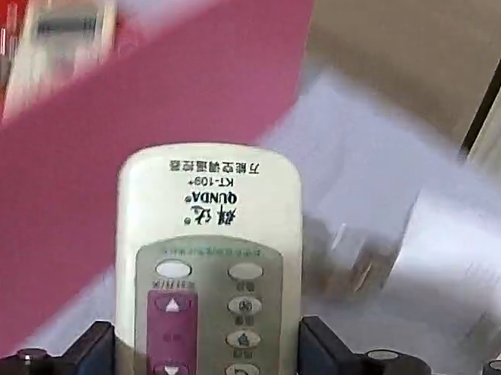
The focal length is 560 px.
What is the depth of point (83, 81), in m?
0.164
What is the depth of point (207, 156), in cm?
12.4
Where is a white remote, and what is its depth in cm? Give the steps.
Location: (208, 302)
Endpoints: (114, 314), (301, 317)
Size in the image = √((301 - 114)² + (317 - 314)²) = 187 px
Physical size ≈ 4.1 cm
Depth = focal length · physical size / size in the image = 560 · 4.1 / 187 = 12.3 cm
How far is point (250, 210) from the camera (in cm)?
12.2
